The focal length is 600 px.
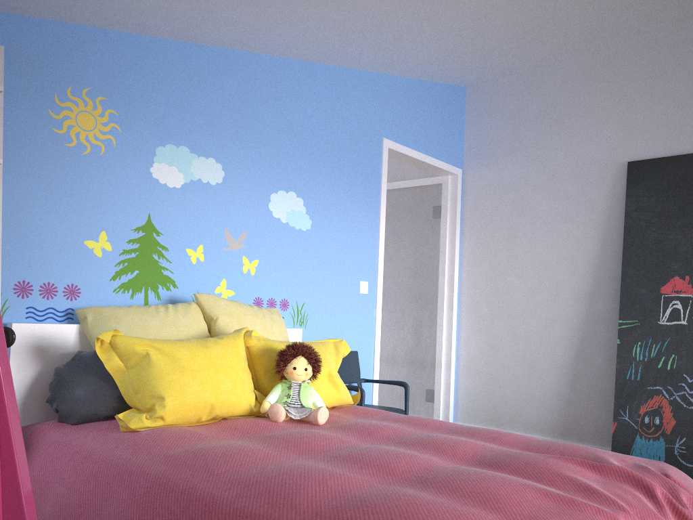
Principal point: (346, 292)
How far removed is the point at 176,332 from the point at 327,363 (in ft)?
2.20

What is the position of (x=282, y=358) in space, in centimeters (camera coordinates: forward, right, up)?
(241, -26, -26)

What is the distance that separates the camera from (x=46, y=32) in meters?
2.46

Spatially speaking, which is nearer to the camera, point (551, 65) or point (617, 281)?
point (617, 281)

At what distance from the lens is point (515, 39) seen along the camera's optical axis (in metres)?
3.61

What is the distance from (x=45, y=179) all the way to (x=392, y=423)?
1737 mm

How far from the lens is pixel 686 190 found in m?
3.77

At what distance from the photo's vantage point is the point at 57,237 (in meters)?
2.50

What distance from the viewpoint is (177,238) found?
2929 mm

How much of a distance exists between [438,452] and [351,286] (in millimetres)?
2050

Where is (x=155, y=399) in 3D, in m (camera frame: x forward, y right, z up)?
(2.13, -0.68, -0.38)

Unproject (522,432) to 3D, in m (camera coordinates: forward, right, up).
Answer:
(4.45, 1.30, -1.04)

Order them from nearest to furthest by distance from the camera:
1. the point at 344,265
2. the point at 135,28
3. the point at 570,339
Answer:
the point at 135,28
the point at 344,265
the point at 570,339

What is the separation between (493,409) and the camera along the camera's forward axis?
15.1ft

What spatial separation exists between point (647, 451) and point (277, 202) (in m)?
2.71

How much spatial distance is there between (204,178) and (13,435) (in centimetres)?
246

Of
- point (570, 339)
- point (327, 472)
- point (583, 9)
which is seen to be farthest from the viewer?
point (570, 339)

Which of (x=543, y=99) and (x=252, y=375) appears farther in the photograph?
(x=543, y=99)

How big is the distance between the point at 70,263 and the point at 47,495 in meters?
1.03

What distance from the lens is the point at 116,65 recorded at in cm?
269

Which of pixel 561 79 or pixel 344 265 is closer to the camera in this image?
pixel 344 265

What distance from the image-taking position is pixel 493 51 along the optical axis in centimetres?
384

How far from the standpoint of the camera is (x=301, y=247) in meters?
3.55
